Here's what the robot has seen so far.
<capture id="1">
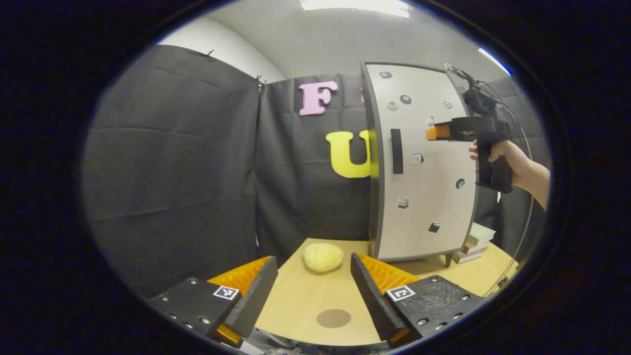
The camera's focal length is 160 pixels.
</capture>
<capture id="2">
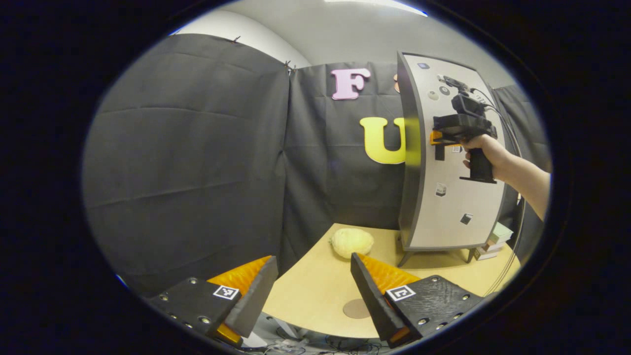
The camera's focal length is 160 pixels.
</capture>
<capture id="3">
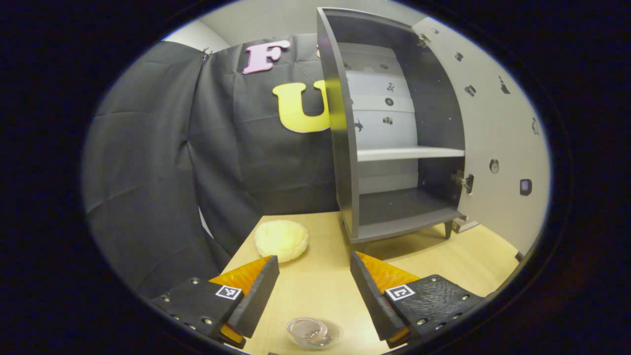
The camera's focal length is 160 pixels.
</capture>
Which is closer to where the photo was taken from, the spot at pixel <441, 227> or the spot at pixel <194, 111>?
spot at pixel <441, 227>

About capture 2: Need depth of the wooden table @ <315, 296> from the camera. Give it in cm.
42

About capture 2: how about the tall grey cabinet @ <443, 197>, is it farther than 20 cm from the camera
yes

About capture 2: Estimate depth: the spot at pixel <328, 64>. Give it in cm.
106

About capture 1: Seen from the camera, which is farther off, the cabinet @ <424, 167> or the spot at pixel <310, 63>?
spot at pixel <310, 63>

